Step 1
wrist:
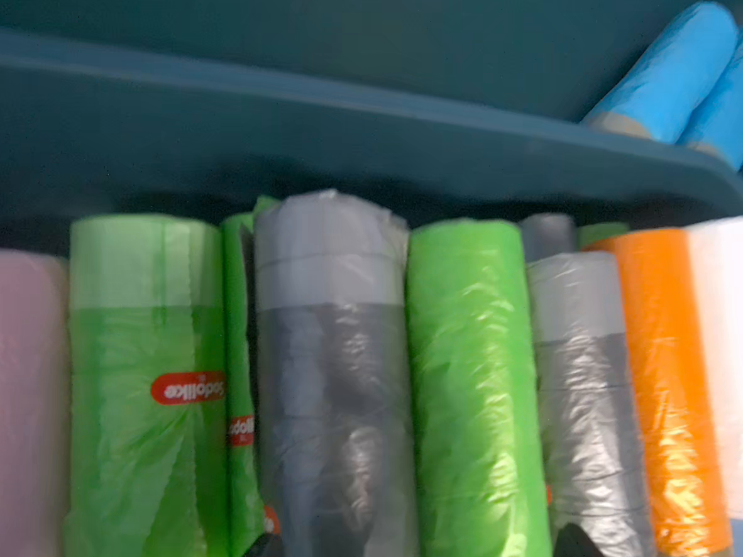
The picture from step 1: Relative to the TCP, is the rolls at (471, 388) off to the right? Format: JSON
{"result": true}

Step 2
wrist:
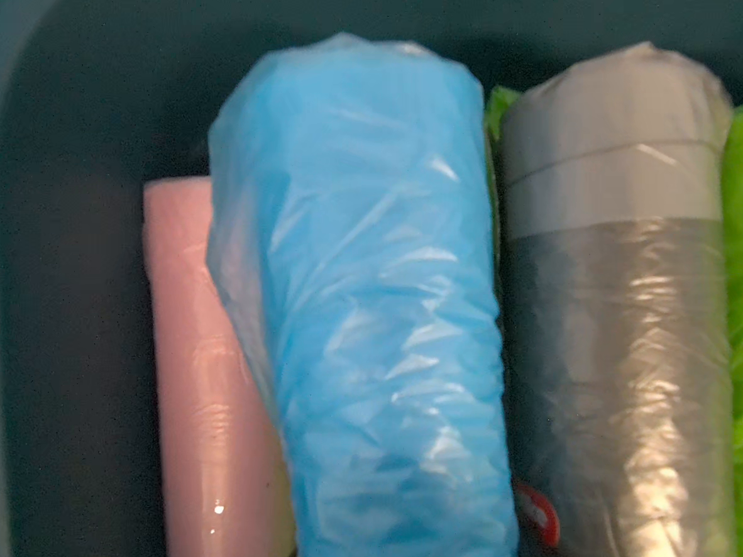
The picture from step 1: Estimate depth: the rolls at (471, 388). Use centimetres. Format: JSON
{"result_cm": 12.5}

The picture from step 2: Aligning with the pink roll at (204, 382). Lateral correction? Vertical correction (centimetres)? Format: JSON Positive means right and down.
{"right_cm": -5.5, "down_cm": -1.9}

